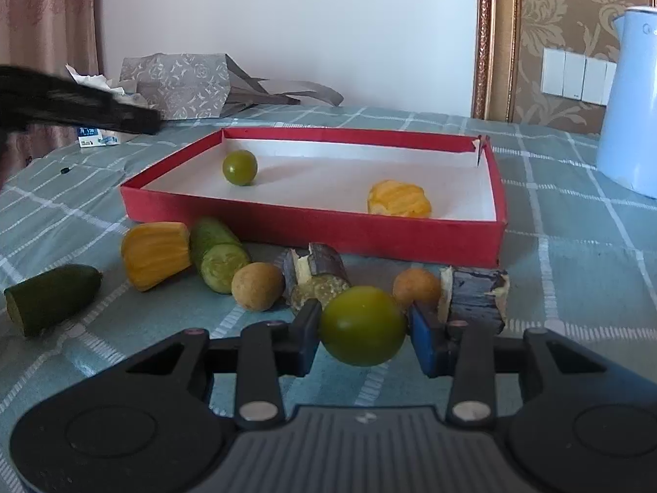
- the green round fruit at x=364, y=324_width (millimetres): 30
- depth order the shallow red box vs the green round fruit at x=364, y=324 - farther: shallow red box
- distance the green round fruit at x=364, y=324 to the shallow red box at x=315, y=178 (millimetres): 254
